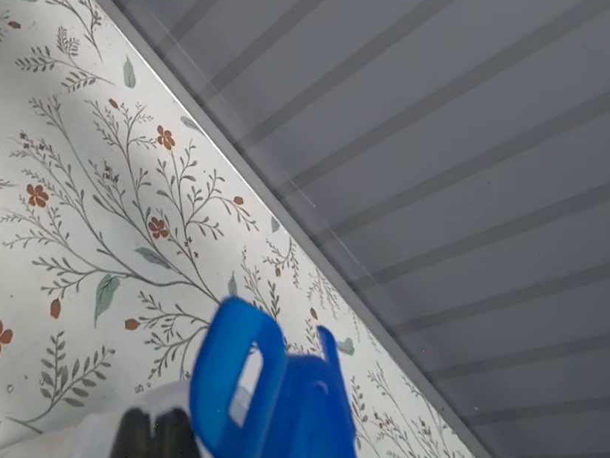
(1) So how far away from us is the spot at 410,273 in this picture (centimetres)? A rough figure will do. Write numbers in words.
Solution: Fifty-one centimetres.
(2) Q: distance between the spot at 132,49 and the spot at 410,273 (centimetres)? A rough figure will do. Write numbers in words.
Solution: Thirty-one centimetres.
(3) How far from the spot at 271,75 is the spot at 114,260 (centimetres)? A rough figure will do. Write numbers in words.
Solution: Twenty-one centimetres.
